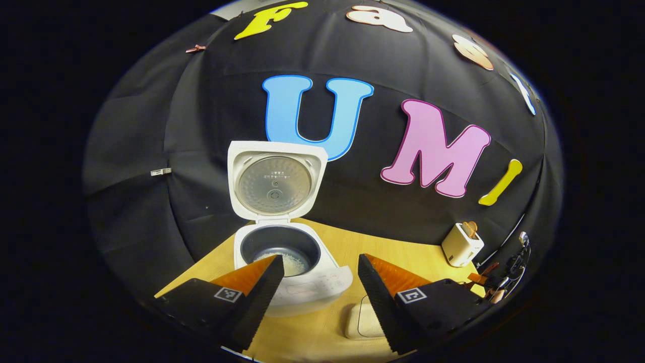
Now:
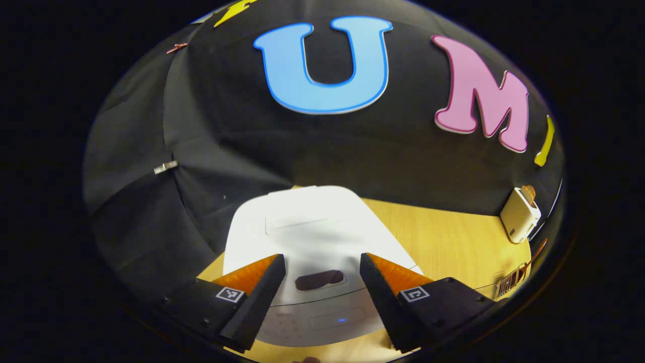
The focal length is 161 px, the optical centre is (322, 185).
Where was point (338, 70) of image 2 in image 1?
[319, 128]
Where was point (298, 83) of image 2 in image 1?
[288, 134]
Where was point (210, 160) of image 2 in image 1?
[200, 173]
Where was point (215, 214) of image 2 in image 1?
[197, 220]
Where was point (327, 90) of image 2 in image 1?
[308, 145]
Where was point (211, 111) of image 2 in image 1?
[210, 132]
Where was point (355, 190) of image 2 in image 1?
[314, 217]
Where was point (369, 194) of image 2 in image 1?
[326, 222]
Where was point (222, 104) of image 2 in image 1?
[222, 129]
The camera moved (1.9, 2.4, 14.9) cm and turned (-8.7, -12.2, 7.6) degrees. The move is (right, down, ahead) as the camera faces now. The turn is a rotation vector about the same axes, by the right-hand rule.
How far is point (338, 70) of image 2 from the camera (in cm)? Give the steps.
In image 1: (319, 128)
Lens distortion: too large to triangulate
Depth by eye ≈ 25.7 cm
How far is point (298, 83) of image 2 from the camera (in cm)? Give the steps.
In image 1: (288, 134)
Lens distortion: too large to triangulate
Depth by eye ≈ 30.2 cm
